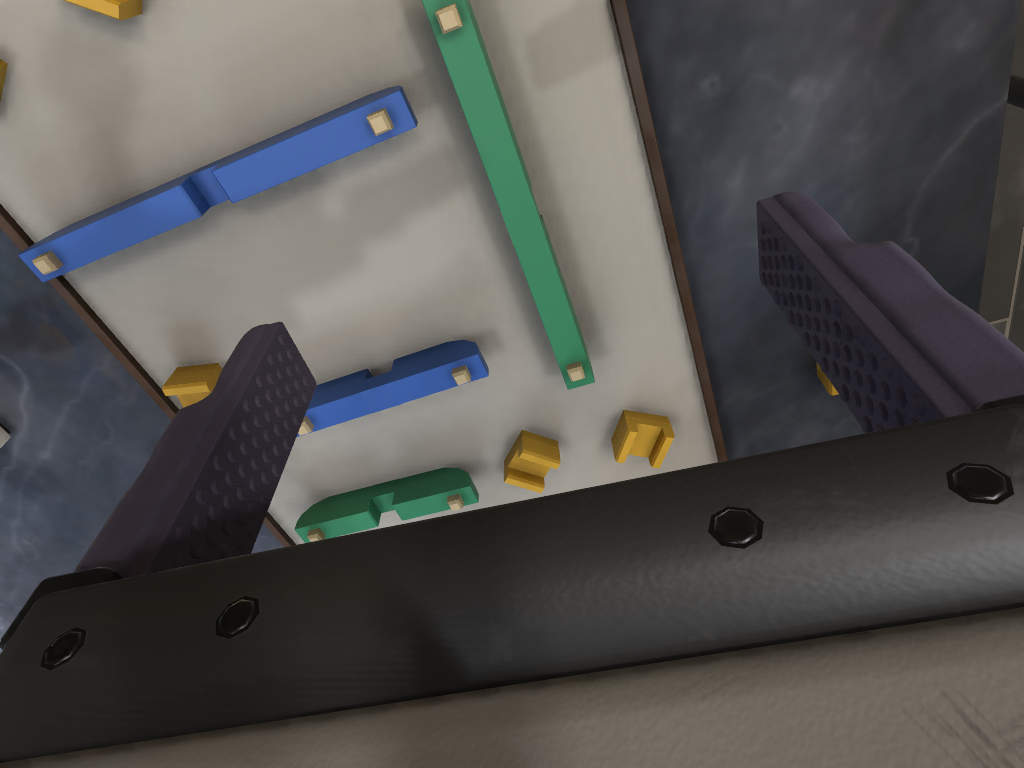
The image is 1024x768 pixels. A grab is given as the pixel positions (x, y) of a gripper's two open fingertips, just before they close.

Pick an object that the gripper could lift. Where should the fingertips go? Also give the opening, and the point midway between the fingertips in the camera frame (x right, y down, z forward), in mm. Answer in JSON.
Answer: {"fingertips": [[496, 444], [565, 464]], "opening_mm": 49, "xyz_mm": [13, 46, 418]}

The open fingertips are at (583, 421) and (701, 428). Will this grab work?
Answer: Yes

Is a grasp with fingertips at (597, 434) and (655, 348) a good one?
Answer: No

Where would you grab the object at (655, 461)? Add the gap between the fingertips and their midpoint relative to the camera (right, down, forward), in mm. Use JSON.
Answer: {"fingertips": [[600, 426], [677, 439]], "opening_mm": 52, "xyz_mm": [81, 31, 408]}

